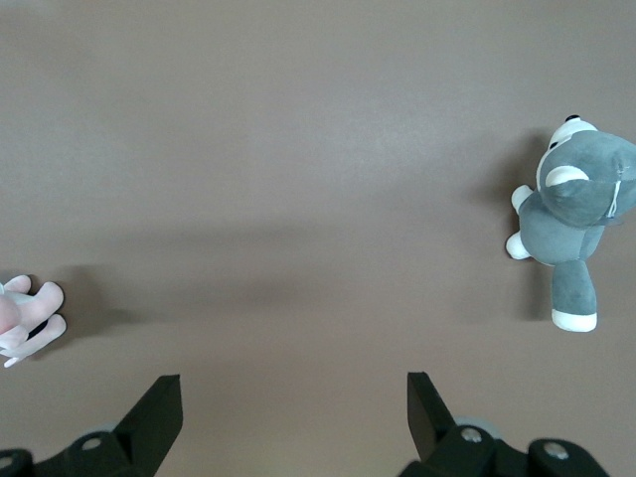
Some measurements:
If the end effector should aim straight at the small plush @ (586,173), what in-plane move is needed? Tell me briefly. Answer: It needs 0.314 meters right and 0.103 meters up.
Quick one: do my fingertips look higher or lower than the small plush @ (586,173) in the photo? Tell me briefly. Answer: The fingertips are lower in the photo.
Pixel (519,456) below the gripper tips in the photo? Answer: Yes.
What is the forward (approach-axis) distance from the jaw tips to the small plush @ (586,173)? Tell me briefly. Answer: 0.277 meters along the approach axis.
